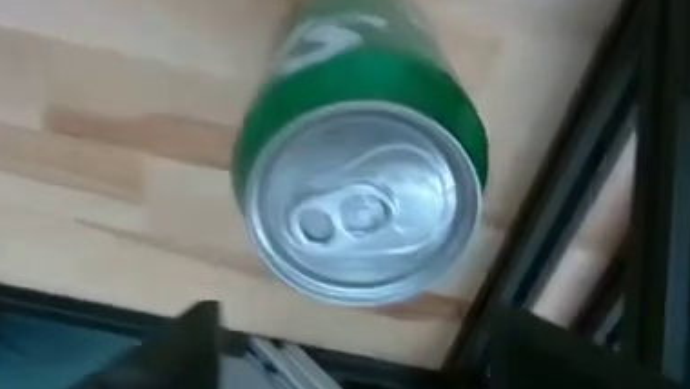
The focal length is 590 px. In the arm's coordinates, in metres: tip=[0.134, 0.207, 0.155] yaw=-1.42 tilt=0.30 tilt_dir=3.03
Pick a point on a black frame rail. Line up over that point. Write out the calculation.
Black frame rail: pixel (643, 146)
Where the gripper would land: (368, 224)
Gap right in the picture ≈ 0.088 m
Gap up in the picture ≈ -0.010 m, after correcting for the viewing angle (in raw pixels, the point is above the landing spot)
Picture right, in the arm's axes = (cos(yaw), sin(yaw)) = (cos(-1.42), sin(-1.42)) = (0.150, -0.989)
Picture up, in the arm's axes = (-sin(yaw), cos(yaw)) = (0.989, 0.150)
Move = gap right * picture right + gap up * picture up = 0.088 * (0.150, -0.989) + (-0.010) * (0.989, 0.150) = (0.003, -0.089) m
Target = tip + move = (0.134, 0.207) + (0.003, -0.089) = (0.137, 0.118) m
Distance to move = sqrt(0.003^2 + (-0.089)^2) = 0.089 m
Lined up before moving (within 0.02 m)? 0.089 >= 0.02, so no
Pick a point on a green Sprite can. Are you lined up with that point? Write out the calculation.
Green Sprite can: pixel (360, 182)
Where the gripper would land: (368, 224)
Gap right in the picture ≈ -0.002 m
Gap up in the picture ≈ 0.010 m
Picture right, in the arm's axes = (cos(yaw), sin(yaw)) = (cos(-1.42), sin(-1.42)) = (0.150, -0.989)
Picture up, in the arm's axes = (-sin(yaw), cos(yaw)) = (0.989, 0.150)
Move = gap right * picture right + gap up * picture up = -0.002 * (0.150, -0.989) + 0.010 * (0.989, 0.150) = (0.010, 0.003) m
Target = tip + move = (0.134, 0.207) + (0.010, 0.003) = (0.144, 0.210) m
Distance to move = sqrt(0.010^2 + 0.003^2) = 0.010 m
Lined up (within 0.02 m)? 0.010 < 0.02, so yes
